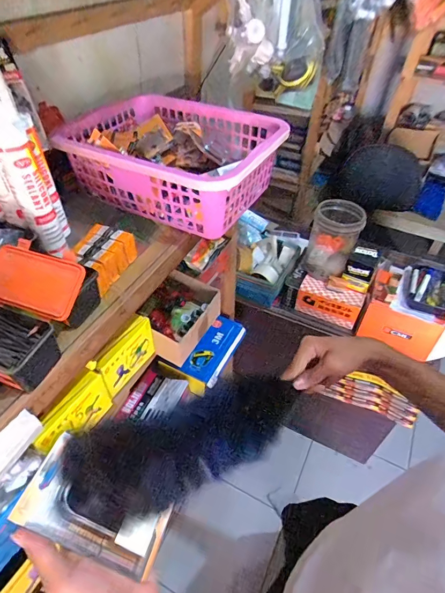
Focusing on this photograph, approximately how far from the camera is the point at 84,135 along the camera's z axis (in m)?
0.742

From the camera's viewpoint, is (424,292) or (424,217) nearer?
(424,292)

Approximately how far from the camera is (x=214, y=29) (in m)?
1.110

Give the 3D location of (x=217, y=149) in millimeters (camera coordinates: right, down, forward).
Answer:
(-10, -338, 815)

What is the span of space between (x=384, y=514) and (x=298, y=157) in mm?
1620

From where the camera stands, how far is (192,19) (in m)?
1.049

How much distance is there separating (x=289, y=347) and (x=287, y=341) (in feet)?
0.070

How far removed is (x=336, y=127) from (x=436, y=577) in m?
2.224

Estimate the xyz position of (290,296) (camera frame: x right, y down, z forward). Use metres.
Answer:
(0.211, 0.001, 1.103)

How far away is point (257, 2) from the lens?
0.714 metres

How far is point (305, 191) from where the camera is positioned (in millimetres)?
1785

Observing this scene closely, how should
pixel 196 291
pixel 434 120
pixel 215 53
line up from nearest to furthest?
pixel 196 291 → pixel 215 53 → pixel 434 120

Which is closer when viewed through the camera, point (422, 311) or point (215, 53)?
point (422, 311)

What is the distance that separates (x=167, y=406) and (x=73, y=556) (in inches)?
24.09

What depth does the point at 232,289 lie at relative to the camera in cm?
107.9

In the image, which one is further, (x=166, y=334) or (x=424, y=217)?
(x=424, y=217)

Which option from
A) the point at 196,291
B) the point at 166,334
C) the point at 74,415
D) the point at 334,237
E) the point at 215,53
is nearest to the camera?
the point at 74,415

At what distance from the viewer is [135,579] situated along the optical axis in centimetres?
32.8

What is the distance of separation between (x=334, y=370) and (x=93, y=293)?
1.195 feet

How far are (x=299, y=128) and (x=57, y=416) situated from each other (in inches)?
57.69

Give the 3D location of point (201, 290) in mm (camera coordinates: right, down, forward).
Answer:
(-54, -14, 907)

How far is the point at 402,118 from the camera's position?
6.755 ft

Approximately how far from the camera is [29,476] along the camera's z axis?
537 mm
